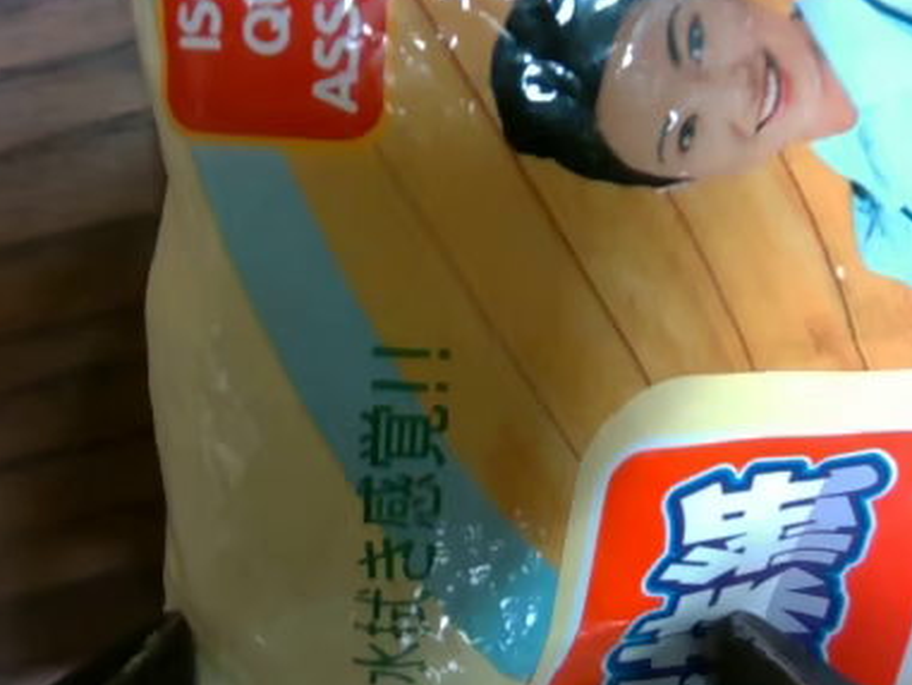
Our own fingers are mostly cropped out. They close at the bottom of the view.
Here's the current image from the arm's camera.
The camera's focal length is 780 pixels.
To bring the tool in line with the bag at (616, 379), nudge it right.
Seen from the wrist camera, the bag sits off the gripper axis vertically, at 40 mm up.
